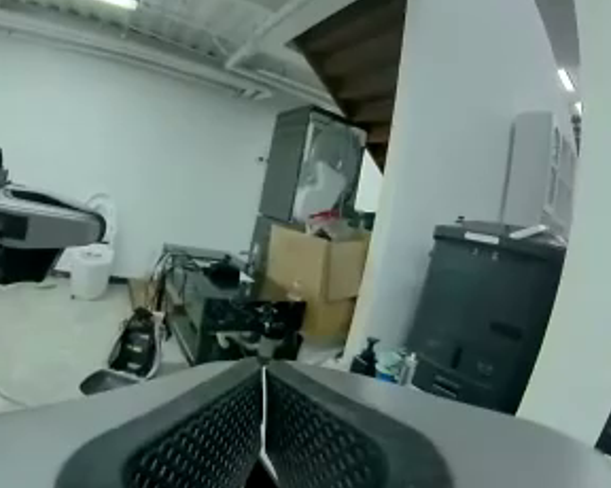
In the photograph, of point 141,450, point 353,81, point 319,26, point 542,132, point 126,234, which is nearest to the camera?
point 141,450

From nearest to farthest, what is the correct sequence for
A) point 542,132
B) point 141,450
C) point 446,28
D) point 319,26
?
point 141,450 → point 446,28 → point 542,132 → point 319,26

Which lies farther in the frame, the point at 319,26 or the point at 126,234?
the point at 126,234

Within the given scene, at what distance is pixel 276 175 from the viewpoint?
2367 mm

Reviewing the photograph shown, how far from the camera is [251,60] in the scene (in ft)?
9.89

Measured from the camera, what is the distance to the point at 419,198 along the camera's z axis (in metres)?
1.51

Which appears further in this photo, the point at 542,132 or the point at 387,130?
the point at 387,130

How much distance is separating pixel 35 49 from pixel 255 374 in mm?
3902

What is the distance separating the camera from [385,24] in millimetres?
1990

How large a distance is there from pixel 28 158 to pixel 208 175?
197.4 cm

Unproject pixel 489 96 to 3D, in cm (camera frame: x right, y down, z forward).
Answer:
(120.4, -90.6, 181.1)

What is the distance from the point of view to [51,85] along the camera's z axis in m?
2.37

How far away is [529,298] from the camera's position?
102.8 centimetres

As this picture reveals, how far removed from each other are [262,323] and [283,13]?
82.90 inches

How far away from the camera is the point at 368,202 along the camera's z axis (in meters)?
3.58

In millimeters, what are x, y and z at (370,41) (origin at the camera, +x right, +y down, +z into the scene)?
(551, -1578, 2228)

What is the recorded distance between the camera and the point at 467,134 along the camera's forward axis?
1700mm

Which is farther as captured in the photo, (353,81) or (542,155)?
(353,81)

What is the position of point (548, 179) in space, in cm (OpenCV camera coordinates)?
(159.4, -37.5, 184.1)

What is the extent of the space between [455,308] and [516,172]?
53.92 inches

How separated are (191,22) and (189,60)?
459mm

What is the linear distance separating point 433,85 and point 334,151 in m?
0.93

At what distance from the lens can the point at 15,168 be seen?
234.6 cm
